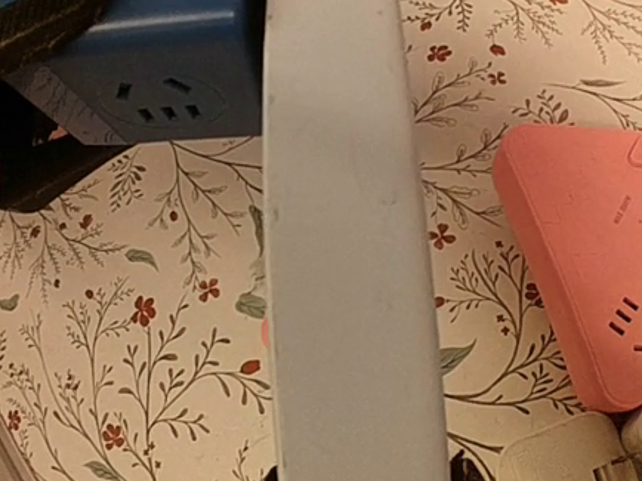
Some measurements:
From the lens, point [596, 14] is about twenty-nine centimetres away.
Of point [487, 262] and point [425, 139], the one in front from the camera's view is point [487, 262].
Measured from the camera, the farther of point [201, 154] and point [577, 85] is point [201, 154].
